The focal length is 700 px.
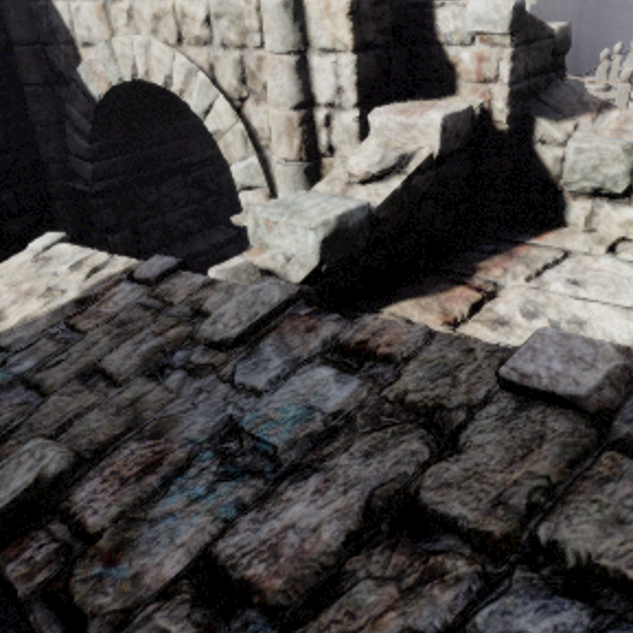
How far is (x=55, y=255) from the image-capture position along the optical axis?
4457 mm

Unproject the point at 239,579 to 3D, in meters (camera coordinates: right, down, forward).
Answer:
(-0.16, 0.58, 1.55)

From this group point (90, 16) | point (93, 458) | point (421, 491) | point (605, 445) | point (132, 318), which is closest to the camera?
point (605, 445)

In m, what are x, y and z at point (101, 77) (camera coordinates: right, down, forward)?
(-2.53, -2.85, 8.65)

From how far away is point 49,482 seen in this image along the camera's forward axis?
2166 millimetres

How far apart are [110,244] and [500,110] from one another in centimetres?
600

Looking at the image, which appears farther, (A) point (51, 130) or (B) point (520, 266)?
(A) point (51, 130)

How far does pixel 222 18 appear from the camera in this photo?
716cm

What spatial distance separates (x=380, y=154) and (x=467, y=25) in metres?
1.60

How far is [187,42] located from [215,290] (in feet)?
18.0

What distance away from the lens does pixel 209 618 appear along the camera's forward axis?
4.91ft

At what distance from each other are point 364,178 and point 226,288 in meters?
3.19

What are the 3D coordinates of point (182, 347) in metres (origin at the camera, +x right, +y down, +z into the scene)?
(-0.49, 0.11, 2.65)

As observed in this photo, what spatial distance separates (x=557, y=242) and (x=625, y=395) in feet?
17.3

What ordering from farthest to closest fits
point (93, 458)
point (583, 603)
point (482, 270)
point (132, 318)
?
point (482, 270)
point (132, 318)
point (93, 458)
point (583, 603)

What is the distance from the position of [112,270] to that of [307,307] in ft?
5.33

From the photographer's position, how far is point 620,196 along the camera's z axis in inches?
245

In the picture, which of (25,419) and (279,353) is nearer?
(279,353)

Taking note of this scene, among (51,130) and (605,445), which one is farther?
(51,130)

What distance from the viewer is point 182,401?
7.58 ft

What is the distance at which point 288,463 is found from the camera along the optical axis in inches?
71.8

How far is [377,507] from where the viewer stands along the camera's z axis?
1.56 meters

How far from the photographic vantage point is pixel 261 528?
1.66 metres
